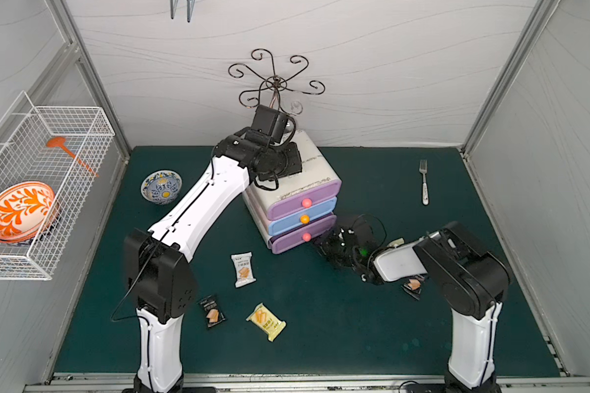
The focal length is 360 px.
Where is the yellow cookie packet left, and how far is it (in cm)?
(262, 316), 85.8 cm
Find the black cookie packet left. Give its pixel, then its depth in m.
(213, 316), 0.857 m
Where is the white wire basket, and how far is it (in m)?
(27, 182), 0.638 m
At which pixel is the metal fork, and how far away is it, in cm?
(423, 162), 119.8 cm
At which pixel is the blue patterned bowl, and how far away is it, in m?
(156, 185), 1.095 m
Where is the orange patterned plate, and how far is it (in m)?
(23, 210), 0.651 m
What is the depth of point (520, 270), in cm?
101.7
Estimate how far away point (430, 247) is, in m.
0.572
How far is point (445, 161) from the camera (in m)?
1.218
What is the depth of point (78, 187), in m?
0.678
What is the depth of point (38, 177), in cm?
73.7
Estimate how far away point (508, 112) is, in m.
1.073
